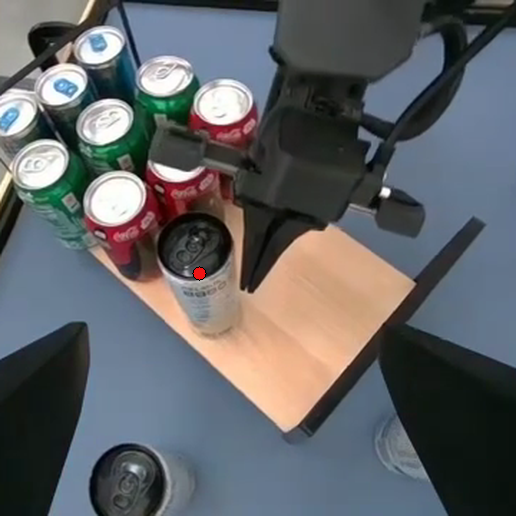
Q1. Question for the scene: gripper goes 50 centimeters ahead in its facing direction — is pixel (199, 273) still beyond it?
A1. nope

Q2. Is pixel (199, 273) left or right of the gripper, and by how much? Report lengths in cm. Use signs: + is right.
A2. -0.5

